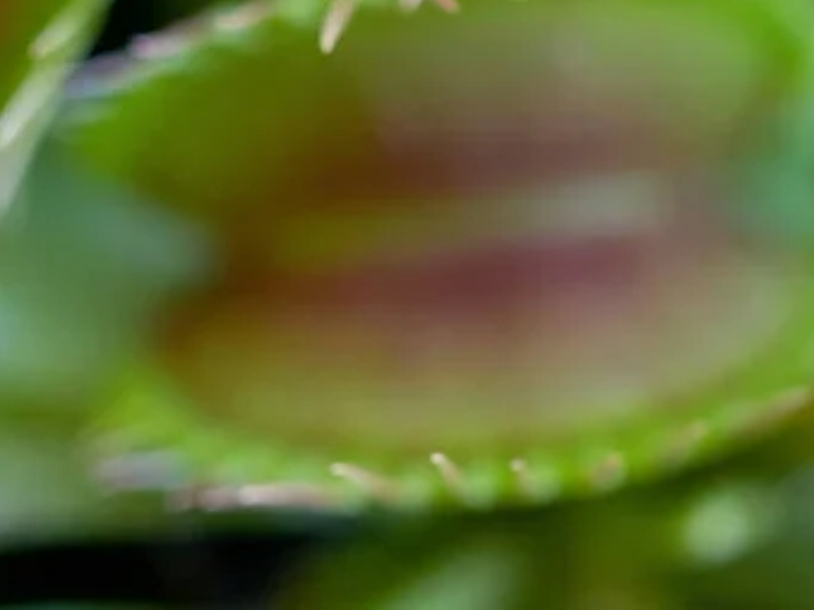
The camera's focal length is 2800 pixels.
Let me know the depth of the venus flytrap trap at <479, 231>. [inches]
4 inches
